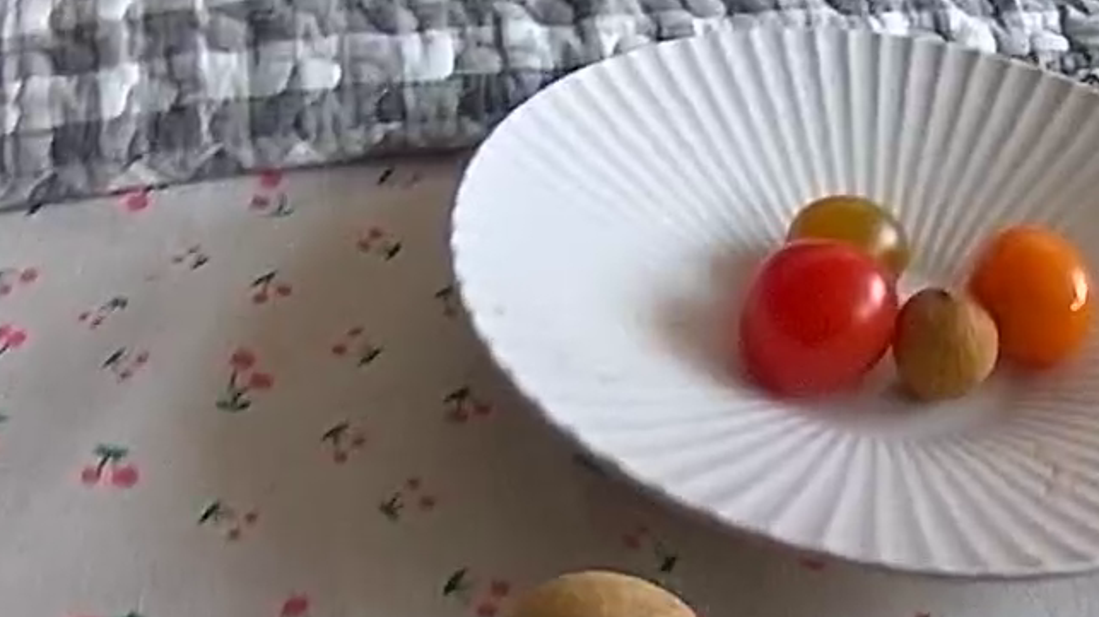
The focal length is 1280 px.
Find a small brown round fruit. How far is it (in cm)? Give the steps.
Pixel: (946, 344)
Edges: (946, 289), (946, 400)
Size in pixels = 400 - 289 = 111 px
True size ≈ 2.7 cm
Depth = focal length * true size / size in pixels = 1280 * 2.7 / 111 = 31.1 cm
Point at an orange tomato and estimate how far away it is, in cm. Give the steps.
Pixel: (1031, 293)
Edges: (1001, 231), (1070, 360)
Size in pixels = sqrt((1070 - 1001)^2 + (360 - 231)^2) = 146 px
True size ≈ 3.7 cm
Depth = focal length * true size / size in pixels = 1280 * 3.7 / 146 = 32.4 cm
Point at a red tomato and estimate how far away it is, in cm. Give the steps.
Pixel: (812, 318)
Edges: (799, 399), (835, 237)
Size in pixels = sqrt((835 - 799)^2 + (399 - 237)^2) = 166 px
True size ≈ 4.0 cm
Depth = focal length * true size / size in pixels = 1280 * 4.0 / 166 = 30.8 cm
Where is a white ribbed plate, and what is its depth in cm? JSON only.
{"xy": [629, 170], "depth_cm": 34.2}
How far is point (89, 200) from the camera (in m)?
0.360
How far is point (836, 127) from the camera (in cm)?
36.8
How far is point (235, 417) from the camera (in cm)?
30.0
